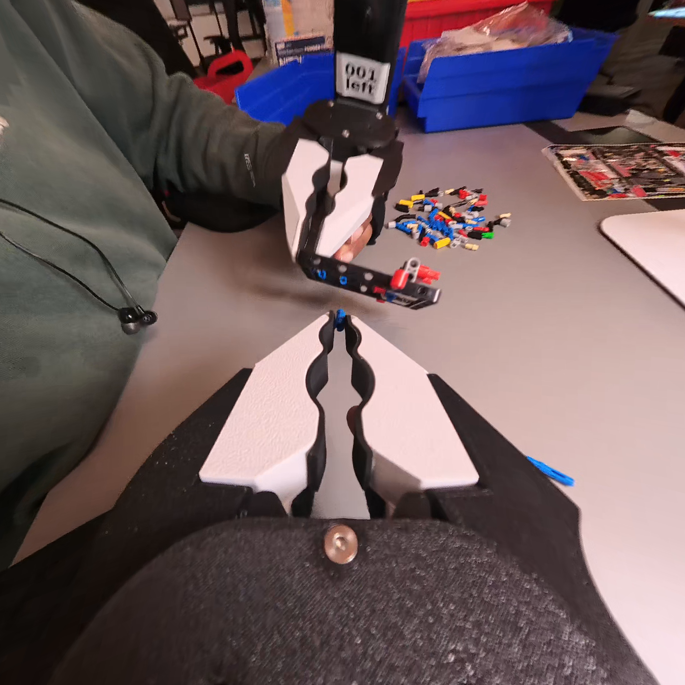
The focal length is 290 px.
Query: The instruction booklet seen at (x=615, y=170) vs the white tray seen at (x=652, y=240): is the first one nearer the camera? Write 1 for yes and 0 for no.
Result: 0
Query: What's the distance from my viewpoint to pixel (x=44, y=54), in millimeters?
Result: 225
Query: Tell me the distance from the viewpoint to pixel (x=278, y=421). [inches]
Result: 3.0
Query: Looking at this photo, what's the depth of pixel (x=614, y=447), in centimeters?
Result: 17.0
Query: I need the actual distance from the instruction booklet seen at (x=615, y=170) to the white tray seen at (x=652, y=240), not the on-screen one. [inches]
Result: 6.9
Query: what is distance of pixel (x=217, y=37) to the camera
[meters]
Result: 3.372
